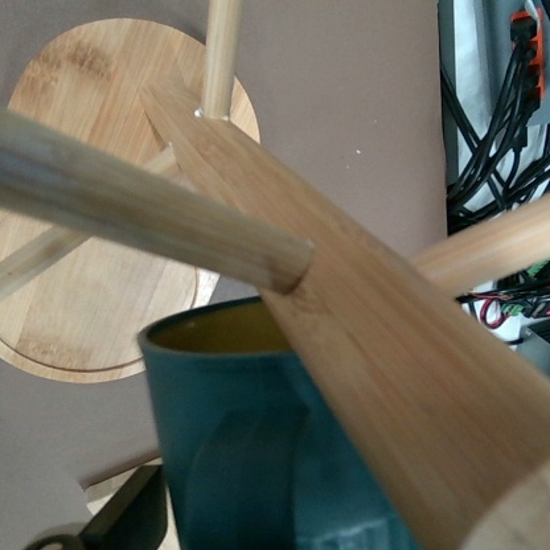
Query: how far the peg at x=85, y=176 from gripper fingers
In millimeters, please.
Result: Looks like 135 mm.
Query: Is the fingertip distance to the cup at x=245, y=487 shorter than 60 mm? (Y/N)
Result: N
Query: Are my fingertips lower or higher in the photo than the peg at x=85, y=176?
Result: The fingertips are lower in the photo.
